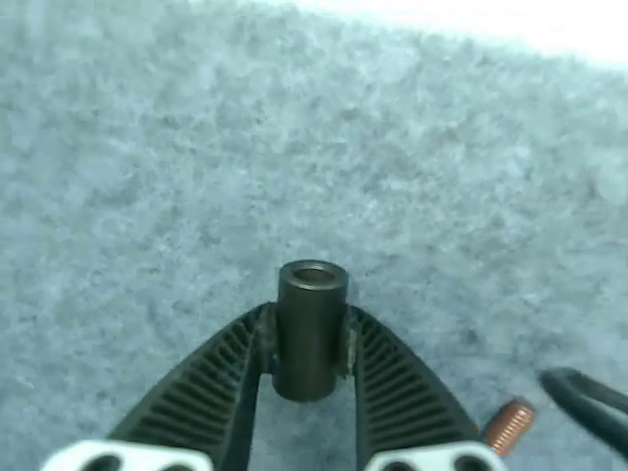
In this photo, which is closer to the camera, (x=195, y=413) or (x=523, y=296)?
(x=195, y=413)

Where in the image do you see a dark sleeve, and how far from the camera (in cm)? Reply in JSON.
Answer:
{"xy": [311, 295], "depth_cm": 11.2}

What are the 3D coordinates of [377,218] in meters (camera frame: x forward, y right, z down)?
(0.124, 0.015, -0.005)

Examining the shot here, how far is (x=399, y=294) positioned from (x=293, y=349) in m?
0.036

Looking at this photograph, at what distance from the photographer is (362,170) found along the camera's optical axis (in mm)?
120

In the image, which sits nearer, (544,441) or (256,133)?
(256,133)

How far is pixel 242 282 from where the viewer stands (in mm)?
135

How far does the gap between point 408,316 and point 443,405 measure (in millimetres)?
48

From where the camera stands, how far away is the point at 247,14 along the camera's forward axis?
4.27 inches

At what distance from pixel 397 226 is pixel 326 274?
2.4 centimetres

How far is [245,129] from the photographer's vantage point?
11.8cm

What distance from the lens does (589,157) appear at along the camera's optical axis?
0.373ft

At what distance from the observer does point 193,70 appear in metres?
0.114

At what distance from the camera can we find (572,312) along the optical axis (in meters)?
0.130

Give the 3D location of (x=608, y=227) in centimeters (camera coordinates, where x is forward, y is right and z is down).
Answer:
(12.0, 7.6, -0.2)

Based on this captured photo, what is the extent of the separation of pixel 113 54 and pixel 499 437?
6.24 inches

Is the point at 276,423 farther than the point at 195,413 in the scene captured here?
Yes

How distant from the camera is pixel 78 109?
120mm
